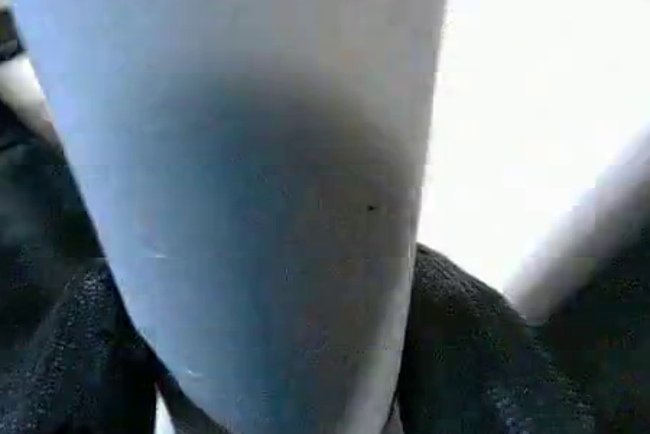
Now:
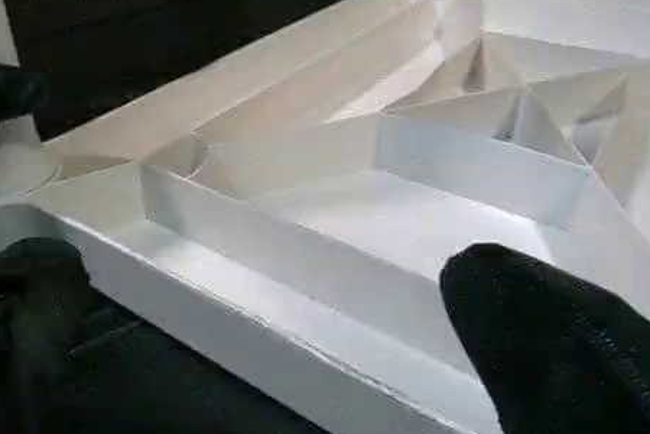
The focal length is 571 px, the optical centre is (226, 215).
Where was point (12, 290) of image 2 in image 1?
on the gripper
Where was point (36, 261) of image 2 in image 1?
on the gripper
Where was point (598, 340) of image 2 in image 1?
on the gripper
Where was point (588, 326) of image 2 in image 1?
on the gripper
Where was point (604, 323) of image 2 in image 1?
on the gripper
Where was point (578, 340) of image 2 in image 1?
on the gripper
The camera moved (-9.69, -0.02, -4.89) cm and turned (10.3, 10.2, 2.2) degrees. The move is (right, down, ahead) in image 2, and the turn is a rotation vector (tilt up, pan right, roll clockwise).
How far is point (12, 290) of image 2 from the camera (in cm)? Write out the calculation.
Same point in image 1: it moves with the camera, so can't triangulate
Depth by eye: about 7.7 cm
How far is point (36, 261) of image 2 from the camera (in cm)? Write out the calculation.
Same point in image 1: it moves with the camera, so can't triangulate
Depth by eye: about 8.4 cm
